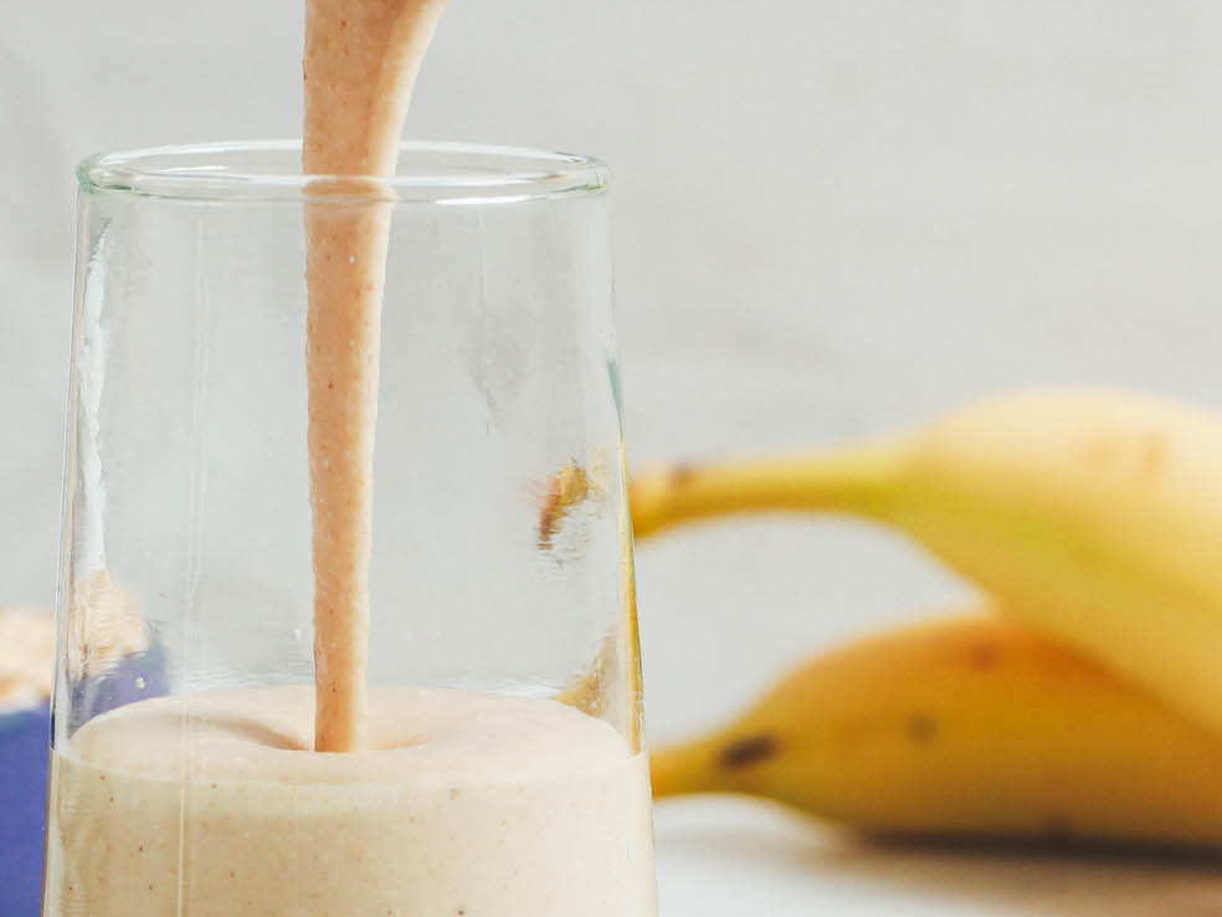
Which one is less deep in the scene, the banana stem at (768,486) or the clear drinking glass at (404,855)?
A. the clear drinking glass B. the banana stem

A. the clear drinking glass

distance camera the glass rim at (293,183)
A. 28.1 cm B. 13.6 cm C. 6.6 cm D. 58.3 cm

D. 58.3 cm

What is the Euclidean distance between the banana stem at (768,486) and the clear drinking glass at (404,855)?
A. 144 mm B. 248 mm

B. 248 mm

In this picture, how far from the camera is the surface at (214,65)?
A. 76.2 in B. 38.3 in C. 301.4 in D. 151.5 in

B. 38.3 in

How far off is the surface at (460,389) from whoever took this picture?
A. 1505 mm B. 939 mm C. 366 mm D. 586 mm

D. 586 mm

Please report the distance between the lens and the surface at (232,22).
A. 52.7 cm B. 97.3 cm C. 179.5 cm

B. 97.3 cm

